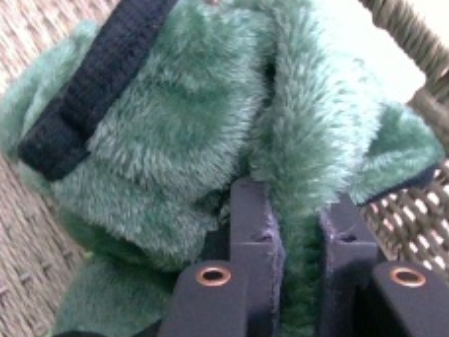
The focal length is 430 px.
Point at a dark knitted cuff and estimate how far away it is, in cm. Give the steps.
Position in the image: (54, 152)
Edge pixels: (81, 65), (121, 94)
Span in pixels = √((121 − 81)² + (94 − 65)²) = 49 px
Real span ≈ 1.2 cm
Depth = focal length × real span ÷ span in pixels = 430 × 1.2 ÷ 49 = 10.5 cm
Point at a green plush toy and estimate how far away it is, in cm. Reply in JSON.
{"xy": [190, 97], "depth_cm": 11.4}
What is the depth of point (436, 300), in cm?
6.6
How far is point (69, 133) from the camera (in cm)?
11.4
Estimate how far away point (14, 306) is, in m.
0.19
